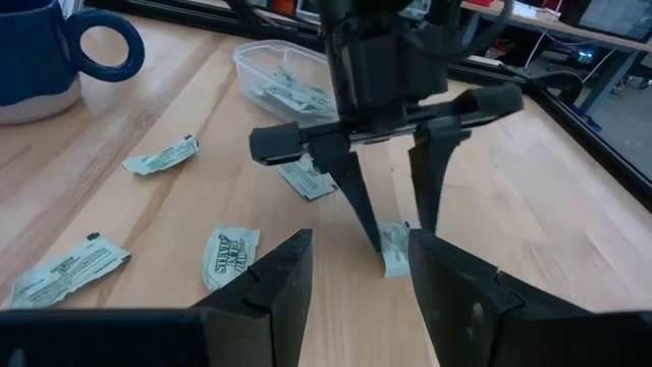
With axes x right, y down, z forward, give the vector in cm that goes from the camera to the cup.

(-23.0, -10.2, 26.5)

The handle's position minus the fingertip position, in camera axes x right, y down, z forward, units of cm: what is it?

(-22.3, -16.5, 17.9)

